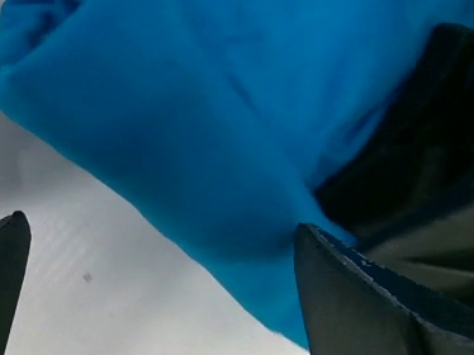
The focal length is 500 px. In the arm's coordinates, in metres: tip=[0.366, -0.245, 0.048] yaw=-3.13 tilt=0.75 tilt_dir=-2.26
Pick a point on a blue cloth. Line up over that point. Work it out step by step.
Blue cloth: pixel (221, 33)
Spot straight below the gripper: (108, 190)
Error right in the picture ≈ 0.041 m
Error up in the picture ≈ 0.056 m
Picture right, in the arm's axes = (cos(yaw), sin(yaw)) = (cos(-3.13), sin(-3.13)) = (-1.000, -0.012)
Picture up, in the arm's axes = (-sin(yaw), cos(yaw)) = (0.012, -1.000)
Move = error right × picture right + error up × picture up = 0.041 × (-1.000, -0.012) + 0.056 × (0.012, -1.000) = (-0.040, -0.056) m
New position = tip + move = (0.366, -0.245) + (-0.040, -0.056) = (0.326, -0.301) m
Length of the move = √((-0.040)² + (-0.056)²) = 0.069 m
Lined up before moving (within 0.02 m)? 0.069 ≥ 0.02, so no
